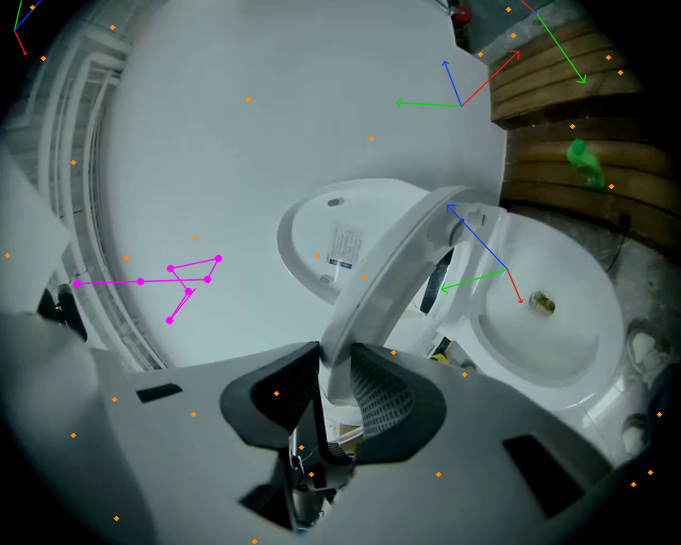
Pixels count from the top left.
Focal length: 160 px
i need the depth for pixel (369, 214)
Approximately 466 mm
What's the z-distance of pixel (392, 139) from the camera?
Approximately 437 mm
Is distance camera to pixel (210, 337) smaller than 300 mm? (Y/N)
N
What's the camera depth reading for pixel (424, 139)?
Approximately 431 mm
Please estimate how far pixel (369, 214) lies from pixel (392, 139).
Approximately 281 mm
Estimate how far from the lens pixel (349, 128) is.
Approximately 423 mm
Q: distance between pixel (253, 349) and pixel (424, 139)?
Approximately 1262 mm
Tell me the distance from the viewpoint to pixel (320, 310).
Approximately 656 mm
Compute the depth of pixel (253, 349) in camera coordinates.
Approximately 818 mm
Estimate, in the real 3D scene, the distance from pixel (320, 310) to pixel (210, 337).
Approximately 800 mm
